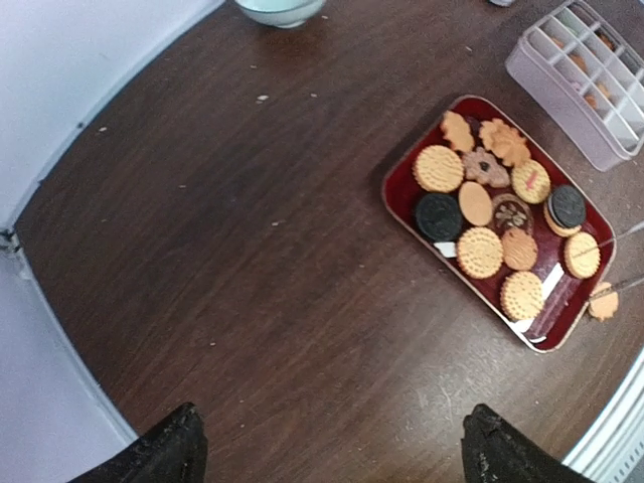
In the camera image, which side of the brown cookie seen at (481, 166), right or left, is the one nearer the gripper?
left
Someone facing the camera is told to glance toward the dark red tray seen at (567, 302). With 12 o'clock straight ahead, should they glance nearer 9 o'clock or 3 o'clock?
9 o'clock
